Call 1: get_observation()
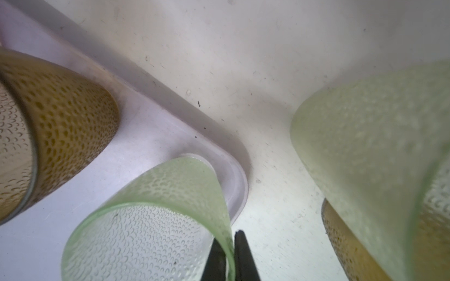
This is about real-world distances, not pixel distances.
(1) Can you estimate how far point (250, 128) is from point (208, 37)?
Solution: 2.8 inches
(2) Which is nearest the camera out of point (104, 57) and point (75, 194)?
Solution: Going with point (104, 57).
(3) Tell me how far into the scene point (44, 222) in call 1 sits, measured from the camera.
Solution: Estimated at 6.4 inches.
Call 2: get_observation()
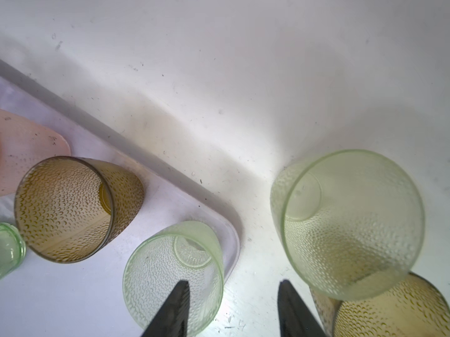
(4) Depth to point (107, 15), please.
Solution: Looks like 9.1 inches.
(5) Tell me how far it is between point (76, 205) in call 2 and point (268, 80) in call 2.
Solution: Around 8.8 inches.
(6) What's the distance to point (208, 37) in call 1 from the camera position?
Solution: Maybe 5.2 inches.
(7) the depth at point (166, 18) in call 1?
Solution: Somewhere near 5.1 inches.
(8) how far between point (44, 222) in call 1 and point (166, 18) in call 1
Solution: It comes to 7.4 inches.
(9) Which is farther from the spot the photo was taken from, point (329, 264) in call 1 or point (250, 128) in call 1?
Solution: The more distant is point (329, 264) in call 1.
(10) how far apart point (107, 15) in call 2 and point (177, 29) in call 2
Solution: Around 3.1 inches.
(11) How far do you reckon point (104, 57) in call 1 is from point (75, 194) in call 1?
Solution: Looks like 4.2 inches.
